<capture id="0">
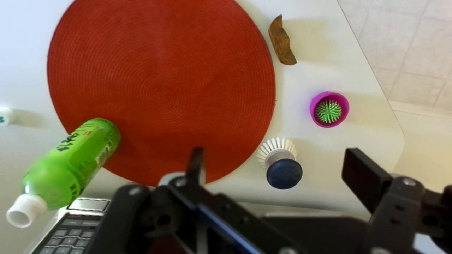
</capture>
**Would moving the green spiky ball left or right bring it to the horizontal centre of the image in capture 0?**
left

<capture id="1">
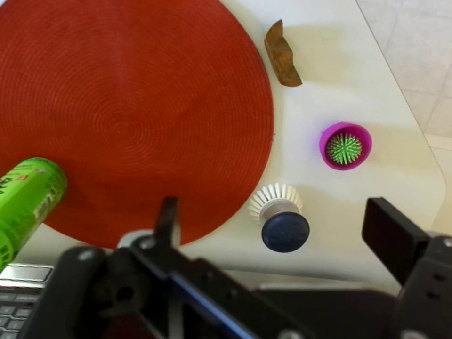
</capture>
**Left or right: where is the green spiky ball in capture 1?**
right

